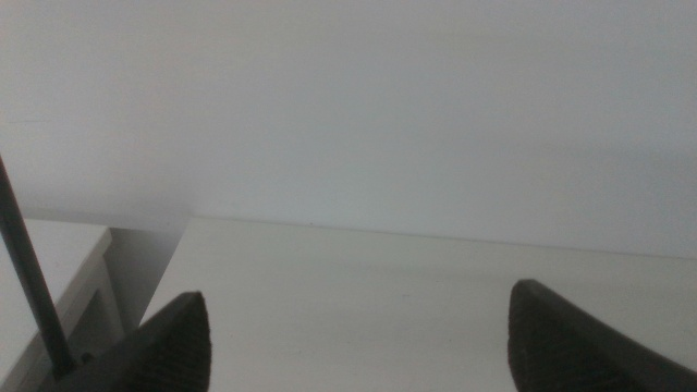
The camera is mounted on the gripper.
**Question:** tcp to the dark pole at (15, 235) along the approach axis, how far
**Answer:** about 11.3 in

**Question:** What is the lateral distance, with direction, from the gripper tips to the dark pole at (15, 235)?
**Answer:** left 11.4 in

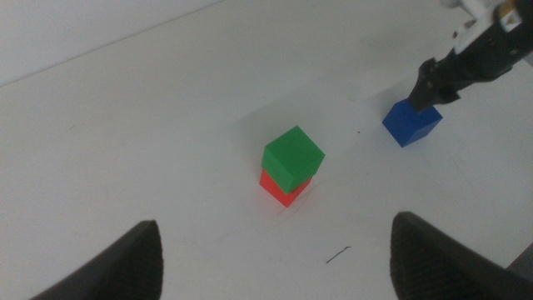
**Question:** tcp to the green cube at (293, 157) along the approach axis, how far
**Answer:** about 10.9 in

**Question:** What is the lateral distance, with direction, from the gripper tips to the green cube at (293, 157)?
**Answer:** right 1.0 in

